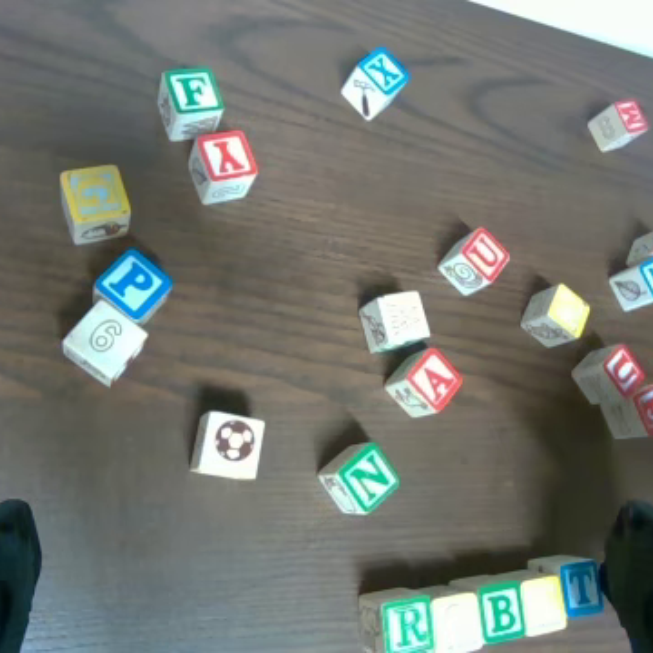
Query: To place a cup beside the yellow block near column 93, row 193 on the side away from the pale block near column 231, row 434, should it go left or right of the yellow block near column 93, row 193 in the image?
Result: left
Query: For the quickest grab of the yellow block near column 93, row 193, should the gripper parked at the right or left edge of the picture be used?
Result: left
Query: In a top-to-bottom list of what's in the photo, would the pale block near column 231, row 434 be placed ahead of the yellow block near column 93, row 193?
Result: no
